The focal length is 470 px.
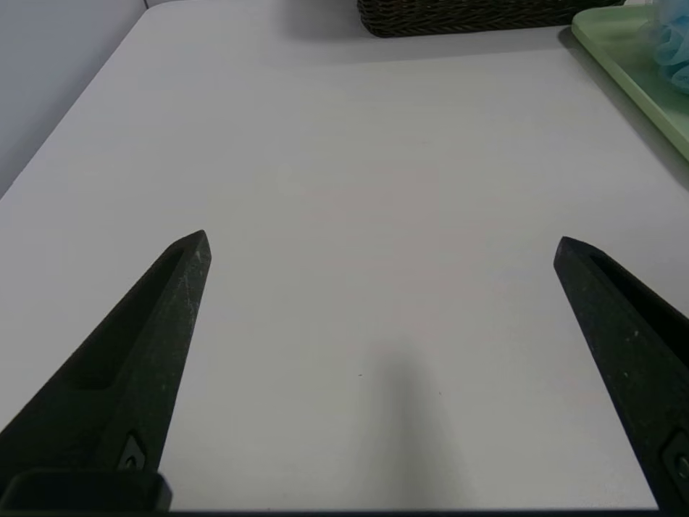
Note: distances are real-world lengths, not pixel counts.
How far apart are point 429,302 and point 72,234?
0.682 feet

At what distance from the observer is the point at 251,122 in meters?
0.342

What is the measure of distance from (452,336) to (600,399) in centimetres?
6.1

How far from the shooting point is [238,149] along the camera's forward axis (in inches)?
12.59

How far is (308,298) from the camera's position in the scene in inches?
8.80

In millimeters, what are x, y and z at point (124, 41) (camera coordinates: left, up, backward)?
(226, 222, -477)

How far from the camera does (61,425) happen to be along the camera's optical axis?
0.067 meters

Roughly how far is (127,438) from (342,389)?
124 millimetres

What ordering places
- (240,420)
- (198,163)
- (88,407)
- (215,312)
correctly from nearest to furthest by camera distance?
(88,407) < (240,420) < (215,312) < (198,163)

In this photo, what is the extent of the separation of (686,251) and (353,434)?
0.185 metres

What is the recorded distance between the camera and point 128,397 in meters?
0.074

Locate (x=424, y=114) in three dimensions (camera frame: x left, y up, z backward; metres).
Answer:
(-0.057, 0.102, -0.332)

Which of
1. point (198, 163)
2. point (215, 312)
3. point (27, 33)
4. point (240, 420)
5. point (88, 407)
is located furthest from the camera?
point (27, 33)

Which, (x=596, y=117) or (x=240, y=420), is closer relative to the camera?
(x=240, y=420)

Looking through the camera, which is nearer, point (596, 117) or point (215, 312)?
point (215, 312)

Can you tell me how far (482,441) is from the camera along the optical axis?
171 millimetres

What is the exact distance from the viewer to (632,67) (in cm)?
35.5

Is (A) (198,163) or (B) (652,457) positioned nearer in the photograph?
(B) (652,457)

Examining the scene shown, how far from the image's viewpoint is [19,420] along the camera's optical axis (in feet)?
0.222

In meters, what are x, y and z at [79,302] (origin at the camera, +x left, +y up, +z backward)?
(0.133, -0.022, -0.233)

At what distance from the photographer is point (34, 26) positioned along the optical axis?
0.358m

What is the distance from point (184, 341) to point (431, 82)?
32.3 centimetres

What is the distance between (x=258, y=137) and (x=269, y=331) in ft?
0.550
